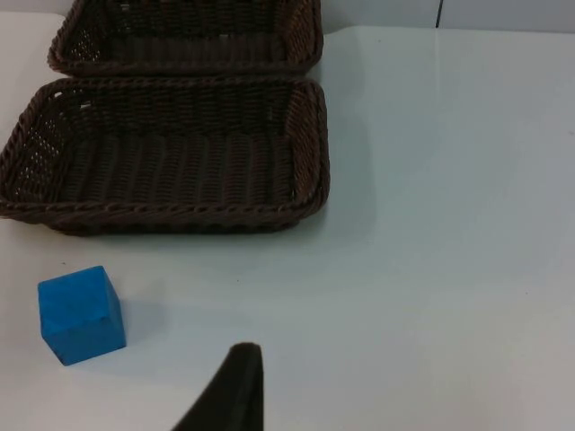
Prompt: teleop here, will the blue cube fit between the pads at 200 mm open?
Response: yes

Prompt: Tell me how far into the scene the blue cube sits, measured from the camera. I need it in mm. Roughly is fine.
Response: 406 mm

